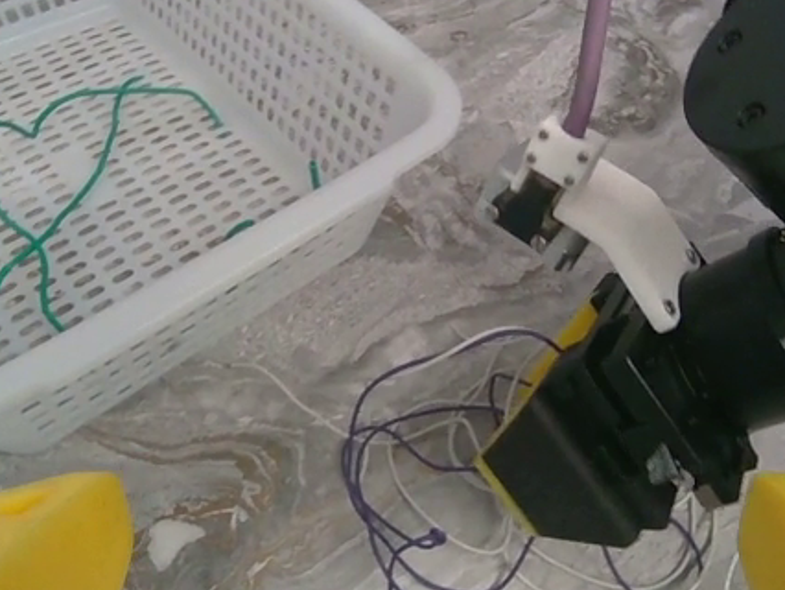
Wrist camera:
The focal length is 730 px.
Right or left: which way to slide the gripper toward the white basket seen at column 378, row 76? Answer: That's left.
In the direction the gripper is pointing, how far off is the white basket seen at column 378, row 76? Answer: 27 cm more.
